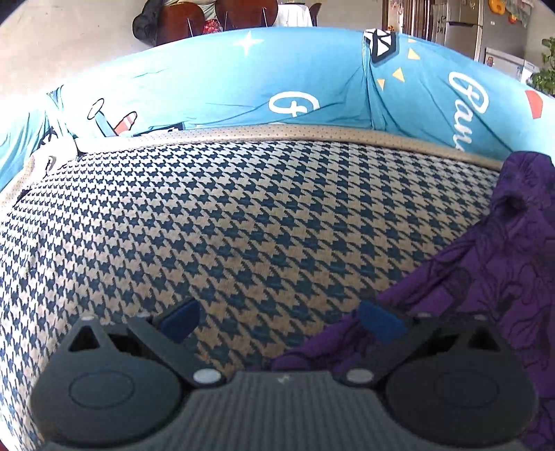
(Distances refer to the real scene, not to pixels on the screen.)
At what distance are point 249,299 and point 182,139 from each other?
0.981ft

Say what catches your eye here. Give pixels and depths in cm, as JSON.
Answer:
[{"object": "bright blue printed cushion", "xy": [243, 83], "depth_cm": 34.7}, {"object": "purple floral garment", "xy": [493, 271], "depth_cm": 17.0}, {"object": "houndstooth cover", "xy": [215, 222], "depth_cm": 24.8}]

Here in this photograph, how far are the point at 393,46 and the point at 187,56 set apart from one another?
32.9cm

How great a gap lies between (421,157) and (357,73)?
0.506 feet

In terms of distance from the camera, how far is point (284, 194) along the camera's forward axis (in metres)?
0.268

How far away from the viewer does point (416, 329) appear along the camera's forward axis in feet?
0.266

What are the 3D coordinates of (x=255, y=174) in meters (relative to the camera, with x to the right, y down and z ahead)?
(-0.033, -0.076, 0.295)

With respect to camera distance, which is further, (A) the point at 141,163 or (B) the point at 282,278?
(A) the point at 141,163

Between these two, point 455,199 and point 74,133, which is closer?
point 455,199

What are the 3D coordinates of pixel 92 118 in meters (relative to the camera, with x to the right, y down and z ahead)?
(-0.410, -0.260, 0.397)

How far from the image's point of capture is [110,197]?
11.35 inches

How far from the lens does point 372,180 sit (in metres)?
0.279

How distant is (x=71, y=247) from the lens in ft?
0.760

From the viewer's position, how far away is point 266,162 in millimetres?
311

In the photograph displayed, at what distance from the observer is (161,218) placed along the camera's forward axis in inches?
10.09

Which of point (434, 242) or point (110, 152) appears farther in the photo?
point (110, 152)

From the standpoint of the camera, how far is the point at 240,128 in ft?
1.199

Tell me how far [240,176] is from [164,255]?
129 millimetres
